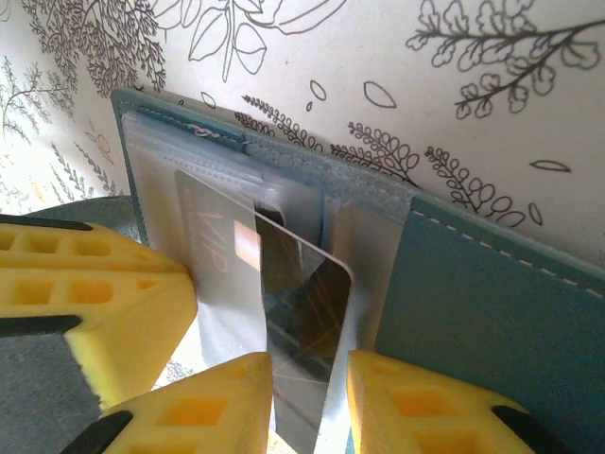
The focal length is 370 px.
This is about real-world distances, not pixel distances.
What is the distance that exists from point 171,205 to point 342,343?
2.54 inches

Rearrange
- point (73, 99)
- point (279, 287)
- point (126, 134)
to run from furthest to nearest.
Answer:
1. point (73, 99)
2. point (126, 134)
3. point (279, 287)

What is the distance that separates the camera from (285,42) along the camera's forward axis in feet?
0.24

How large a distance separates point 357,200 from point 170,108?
6.2 cm

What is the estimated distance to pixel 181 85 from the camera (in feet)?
0.32

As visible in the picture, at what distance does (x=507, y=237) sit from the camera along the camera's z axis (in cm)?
5.9

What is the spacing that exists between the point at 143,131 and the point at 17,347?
63 mm

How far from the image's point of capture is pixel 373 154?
0.07m

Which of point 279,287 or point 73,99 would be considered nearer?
point 279,287

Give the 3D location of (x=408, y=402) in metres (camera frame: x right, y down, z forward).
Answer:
(0.020, 0.034, 0.071)

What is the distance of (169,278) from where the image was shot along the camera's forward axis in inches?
4.22

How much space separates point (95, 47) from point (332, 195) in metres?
0.10

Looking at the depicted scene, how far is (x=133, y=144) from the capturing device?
4.50 inches

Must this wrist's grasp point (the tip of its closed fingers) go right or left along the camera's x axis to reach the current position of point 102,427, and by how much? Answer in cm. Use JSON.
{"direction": "left", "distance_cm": 3.4}

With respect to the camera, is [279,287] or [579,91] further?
[279,287]

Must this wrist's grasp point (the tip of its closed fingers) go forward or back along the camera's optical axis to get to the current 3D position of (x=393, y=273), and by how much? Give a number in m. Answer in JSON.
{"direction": "back", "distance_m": 0.020}

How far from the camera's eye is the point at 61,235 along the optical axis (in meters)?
0.11

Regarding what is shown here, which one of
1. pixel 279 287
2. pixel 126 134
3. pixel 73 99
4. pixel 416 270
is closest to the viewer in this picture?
pixel 416 270

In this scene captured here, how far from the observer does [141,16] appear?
0.312 feet

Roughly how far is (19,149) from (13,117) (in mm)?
26

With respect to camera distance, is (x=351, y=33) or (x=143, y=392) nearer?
(x=351, y=33)

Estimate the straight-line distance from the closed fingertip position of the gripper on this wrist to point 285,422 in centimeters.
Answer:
4.0

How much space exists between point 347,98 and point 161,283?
0.236 feet

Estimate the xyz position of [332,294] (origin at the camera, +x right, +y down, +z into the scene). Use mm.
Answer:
(6, 15, 82)

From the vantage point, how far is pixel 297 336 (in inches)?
3.72

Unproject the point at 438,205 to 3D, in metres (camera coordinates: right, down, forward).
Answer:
(0.023, -0.004, 0.065)

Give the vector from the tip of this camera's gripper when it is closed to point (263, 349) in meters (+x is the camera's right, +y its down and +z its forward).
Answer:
(-0.013, 0.000, 0.015)
